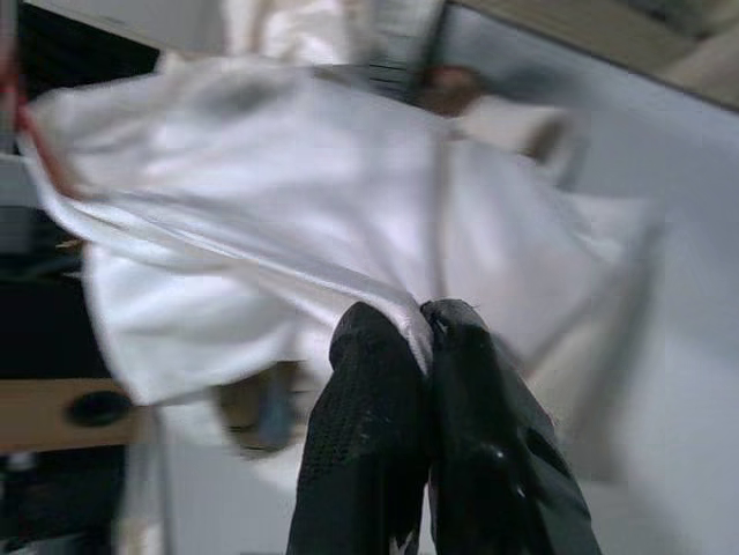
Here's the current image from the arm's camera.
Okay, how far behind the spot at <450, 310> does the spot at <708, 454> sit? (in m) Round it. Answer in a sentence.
The camera's distance to the spot at <708, 454> is greater than its distance to the spot at <450, 310> by 0.03 metres.
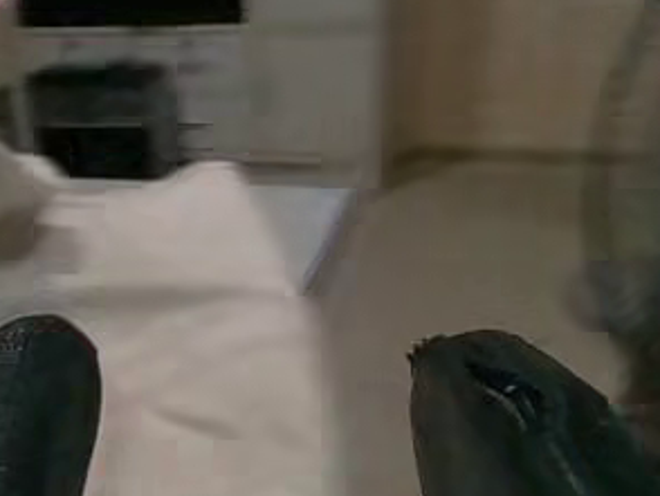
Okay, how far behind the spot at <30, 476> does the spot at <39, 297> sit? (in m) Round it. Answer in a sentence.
The camera's distance to the spot at <39, 297> is greater than its distance to the spot at <30, 476> by 0.31 metres.
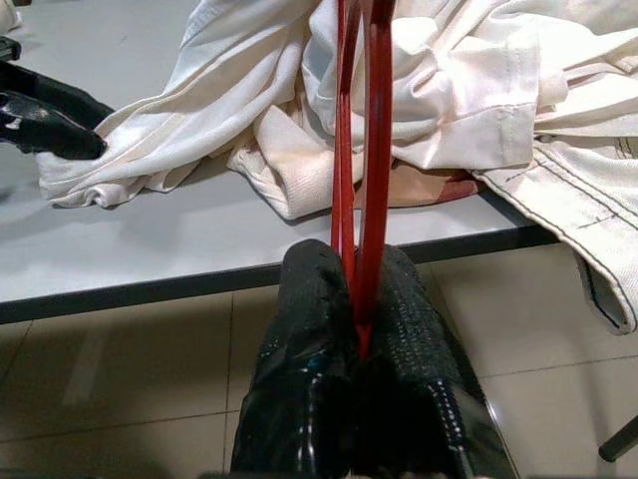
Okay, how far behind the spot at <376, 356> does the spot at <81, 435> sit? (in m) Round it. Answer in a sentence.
The camera's distance to the spot at <81, 435> is greater than its distance to the spot at <376, 356> by 0.81 metres.
